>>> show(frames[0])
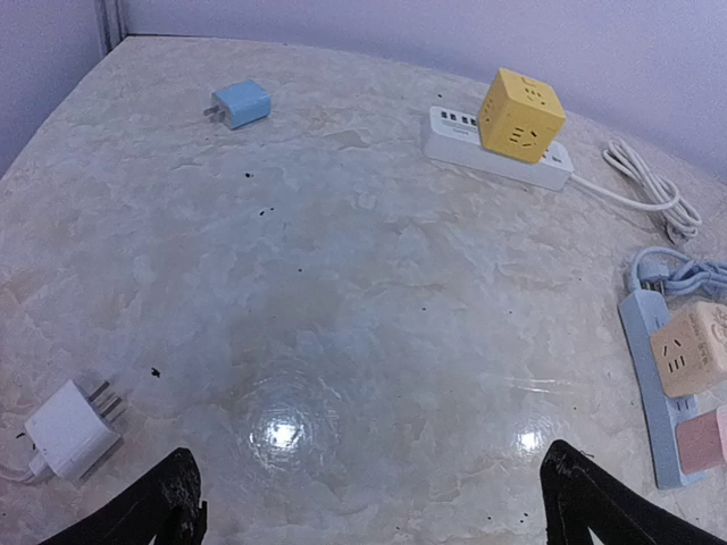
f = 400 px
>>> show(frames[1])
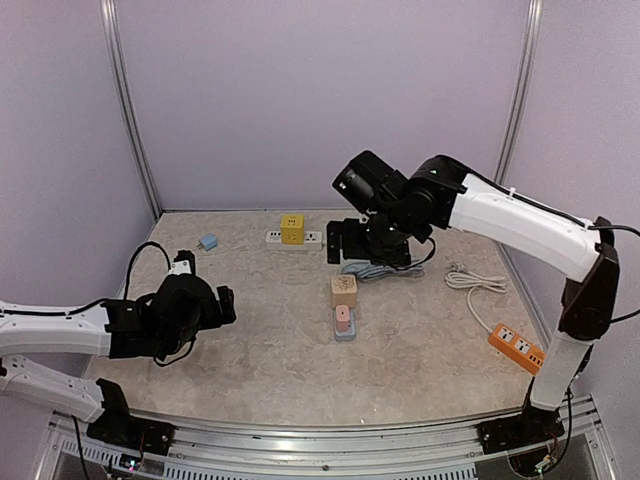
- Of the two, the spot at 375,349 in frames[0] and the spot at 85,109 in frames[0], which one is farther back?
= spot at 85,109 in frames[0]
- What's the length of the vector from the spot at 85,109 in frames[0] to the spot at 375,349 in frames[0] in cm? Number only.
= 38.4
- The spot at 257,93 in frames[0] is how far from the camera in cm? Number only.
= 33.8
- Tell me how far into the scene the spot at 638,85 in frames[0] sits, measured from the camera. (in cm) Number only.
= 48.0
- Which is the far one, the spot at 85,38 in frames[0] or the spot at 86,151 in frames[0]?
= spot at 85,38 in frames[0]
